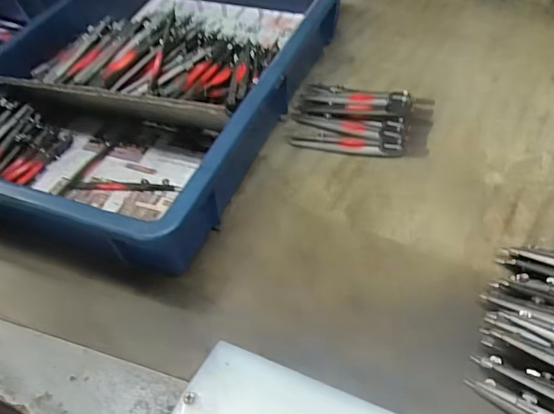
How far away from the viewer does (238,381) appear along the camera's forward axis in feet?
1.014

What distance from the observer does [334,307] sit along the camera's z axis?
351mm

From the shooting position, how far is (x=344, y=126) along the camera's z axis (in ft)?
1.549

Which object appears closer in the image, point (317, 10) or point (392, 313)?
point (392, 313)

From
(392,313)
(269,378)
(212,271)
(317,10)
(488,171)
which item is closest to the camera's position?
(269,378)

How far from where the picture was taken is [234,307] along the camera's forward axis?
358 millimetres

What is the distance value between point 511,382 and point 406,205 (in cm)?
16.0

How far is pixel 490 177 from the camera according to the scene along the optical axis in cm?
41.9

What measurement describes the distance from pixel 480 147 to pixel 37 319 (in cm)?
39.8

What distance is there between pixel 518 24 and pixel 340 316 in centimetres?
43.6

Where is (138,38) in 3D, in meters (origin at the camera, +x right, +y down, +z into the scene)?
(-0.138, -0.168, 0.486)

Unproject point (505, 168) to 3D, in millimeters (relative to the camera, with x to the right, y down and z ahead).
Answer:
(199, -33, 423)

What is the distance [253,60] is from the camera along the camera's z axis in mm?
480

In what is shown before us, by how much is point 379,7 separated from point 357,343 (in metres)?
0.460

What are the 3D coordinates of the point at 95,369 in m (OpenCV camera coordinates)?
(-0.124, 0.112, 0.334)

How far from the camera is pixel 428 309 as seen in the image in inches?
13.62

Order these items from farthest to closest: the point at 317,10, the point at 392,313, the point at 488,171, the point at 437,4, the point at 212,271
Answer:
the point at 437,4 → the point at 317,10 → the point at 488,171 → the point at 212,271 → the point at 392,313

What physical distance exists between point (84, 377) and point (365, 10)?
0.525m

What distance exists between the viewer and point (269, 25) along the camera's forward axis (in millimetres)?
611

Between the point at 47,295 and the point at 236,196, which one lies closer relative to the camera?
the point at 47,295

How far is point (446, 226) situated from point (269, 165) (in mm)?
165

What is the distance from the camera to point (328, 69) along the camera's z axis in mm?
544

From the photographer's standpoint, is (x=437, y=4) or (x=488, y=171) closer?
(x=488, y=171)
